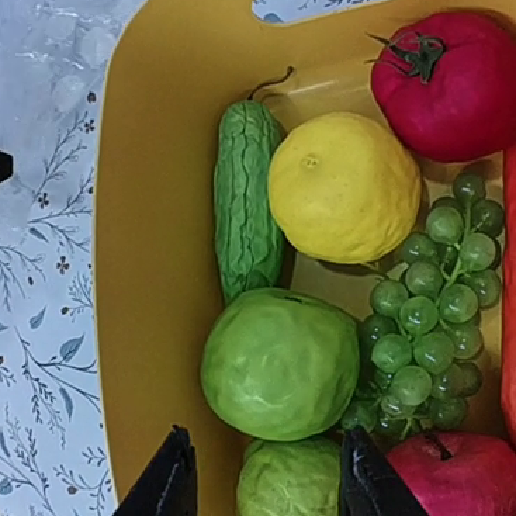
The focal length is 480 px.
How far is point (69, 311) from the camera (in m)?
0.346
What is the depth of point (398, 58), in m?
0.220
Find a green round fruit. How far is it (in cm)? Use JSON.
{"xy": [280, 364], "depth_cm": 19.6}
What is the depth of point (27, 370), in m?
0.354
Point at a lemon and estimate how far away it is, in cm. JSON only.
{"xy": [346, 183], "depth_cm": 20.3}
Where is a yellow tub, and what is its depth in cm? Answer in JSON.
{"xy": [196, 48], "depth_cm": 24.8}
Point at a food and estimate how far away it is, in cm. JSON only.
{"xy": [452, 80], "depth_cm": 19.5}
